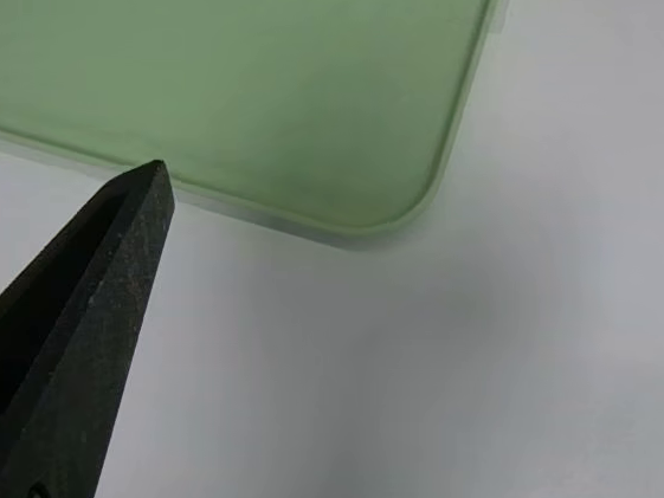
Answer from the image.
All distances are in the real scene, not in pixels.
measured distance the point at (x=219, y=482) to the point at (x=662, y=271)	19.0 cm
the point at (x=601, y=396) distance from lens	28.4 cm
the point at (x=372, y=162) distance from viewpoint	32.2 cm
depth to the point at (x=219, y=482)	30.3 cm
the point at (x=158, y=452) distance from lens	31.0 cm
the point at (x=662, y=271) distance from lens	29.1 cm
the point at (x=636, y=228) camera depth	29.7 cm
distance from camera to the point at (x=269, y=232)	32.4 cm
